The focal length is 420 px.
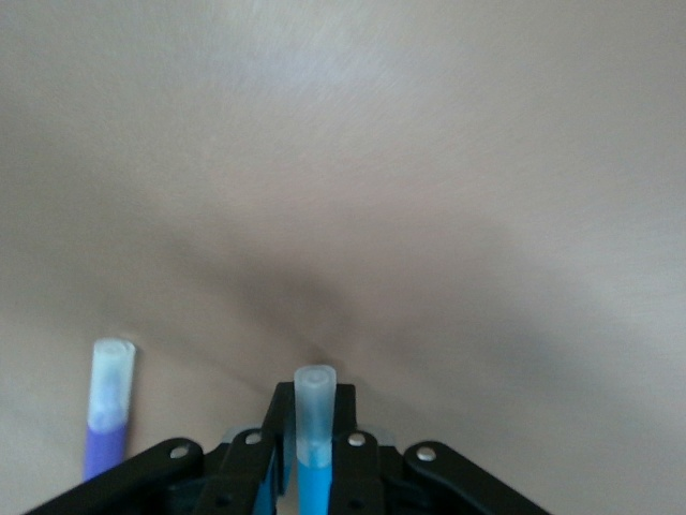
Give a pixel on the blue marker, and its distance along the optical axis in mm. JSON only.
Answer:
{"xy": [314, 483], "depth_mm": 165}

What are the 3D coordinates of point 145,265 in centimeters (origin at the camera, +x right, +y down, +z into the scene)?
(-8.1, 0.3, 16.7)

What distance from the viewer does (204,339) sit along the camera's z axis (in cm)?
17.2

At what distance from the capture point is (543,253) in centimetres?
15.5

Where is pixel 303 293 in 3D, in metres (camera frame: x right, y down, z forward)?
(-0.017, 0.014, 0.165)

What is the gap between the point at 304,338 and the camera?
6.66 inches

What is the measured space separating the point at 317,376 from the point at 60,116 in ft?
0.458

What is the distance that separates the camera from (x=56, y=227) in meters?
0.166

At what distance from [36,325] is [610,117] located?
0.240m

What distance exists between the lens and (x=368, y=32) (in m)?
0.142

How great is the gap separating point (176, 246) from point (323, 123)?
0.075m

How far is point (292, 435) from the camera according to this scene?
150 millimetres

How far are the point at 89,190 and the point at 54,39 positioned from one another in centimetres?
5.5

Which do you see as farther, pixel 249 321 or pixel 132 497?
pixel 249 321

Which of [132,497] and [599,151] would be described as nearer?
[132,497]

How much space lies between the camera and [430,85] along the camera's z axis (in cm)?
14.5

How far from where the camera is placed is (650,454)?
6.70 inches

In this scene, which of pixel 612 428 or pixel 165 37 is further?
pixel 612 428
